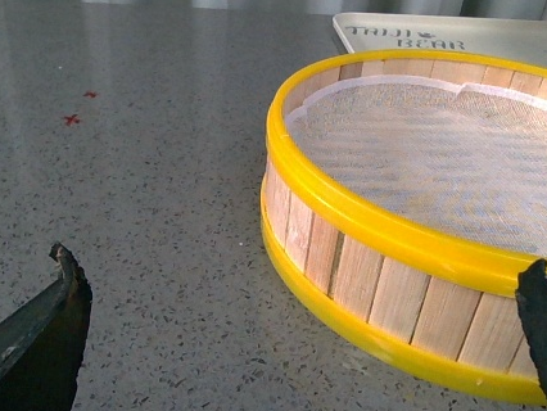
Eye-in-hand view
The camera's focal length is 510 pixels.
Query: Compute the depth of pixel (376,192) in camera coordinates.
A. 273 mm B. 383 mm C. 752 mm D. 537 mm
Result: A.
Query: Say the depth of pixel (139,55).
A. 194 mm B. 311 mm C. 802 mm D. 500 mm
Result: D.
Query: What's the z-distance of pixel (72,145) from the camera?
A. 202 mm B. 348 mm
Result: B.
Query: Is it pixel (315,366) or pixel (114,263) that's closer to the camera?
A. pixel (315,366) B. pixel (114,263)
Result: A.
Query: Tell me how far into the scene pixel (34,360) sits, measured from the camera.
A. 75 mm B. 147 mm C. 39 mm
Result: A.
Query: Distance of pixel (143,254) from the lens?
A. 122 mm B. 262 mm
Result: B.
